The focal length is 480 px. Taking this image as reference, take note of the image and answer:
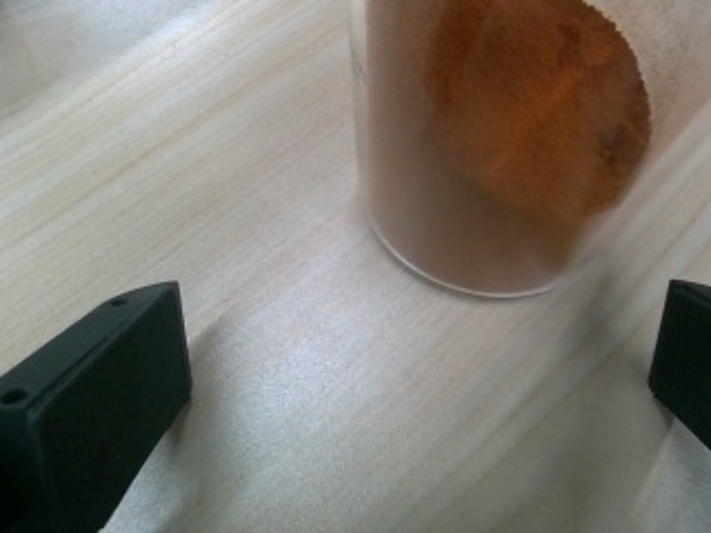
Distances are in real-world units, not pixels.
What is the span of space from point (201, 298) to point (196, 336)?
1.1 centimetres

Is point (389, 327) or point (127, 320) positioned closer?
point (127, 320)

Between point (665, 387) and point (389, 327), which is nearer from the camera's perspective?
point (665, 387)

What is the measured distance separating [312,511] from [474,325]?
2.34 inches

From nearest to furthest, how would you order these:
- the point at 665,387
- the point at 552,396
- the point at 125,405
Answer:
the point at 125,405 < the point at 665,387 < the point at 552,396

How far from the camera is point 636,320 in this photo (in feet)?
0.408

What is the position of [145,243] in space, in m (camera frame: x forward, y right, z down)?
(0.137, -0.059, -0.007)

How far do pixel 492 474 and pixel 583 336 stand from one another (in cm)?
4.3

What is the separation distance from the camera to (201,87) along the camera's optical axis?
0.530 ft

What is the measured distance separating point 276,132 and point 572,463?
0.407ft

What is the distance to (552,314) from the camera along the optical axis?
126 millimetres

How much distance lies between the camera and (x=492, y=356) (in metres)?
0.122

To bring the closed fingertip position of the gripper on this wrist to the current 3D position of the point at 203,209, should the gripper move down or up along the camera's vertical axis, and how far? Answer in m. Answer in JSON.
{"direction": "up", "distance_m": 0.024}

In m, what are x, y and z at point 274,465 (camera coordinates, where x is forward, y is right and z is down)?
(0.112, -0.019, 0.046)

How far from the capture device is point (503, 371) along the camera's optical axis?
0.120 meters

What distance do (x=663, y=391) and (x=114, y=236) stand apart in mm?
140

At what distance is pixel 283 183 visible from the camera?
0.477 feet

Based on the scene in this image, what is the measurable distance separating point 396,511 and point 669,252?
0.338 ft

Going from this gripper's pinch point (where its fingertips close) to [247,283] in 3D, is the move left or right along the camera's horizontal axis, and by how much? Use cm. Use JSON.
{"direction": "left", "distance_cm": 4.2}

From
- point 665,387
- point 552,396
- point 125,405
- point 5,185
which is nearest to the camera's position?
point 125,405

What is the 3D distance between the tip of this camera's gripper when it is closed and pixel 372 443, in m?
0.035

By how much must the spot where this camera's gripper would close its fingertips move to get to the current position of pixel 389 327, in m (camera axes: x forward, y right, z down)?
(0.012, -0.004, 0.008)

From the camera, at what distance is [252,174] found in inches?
5.77

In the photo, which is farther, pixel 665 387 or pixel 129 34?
pixel 129 34

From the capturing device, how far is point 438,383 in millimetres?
119

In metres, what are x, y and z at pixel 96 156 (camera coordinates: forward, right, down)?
(0.150, -0.079, -0.034)

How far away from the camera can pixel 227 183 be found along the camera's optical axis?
0.145 m
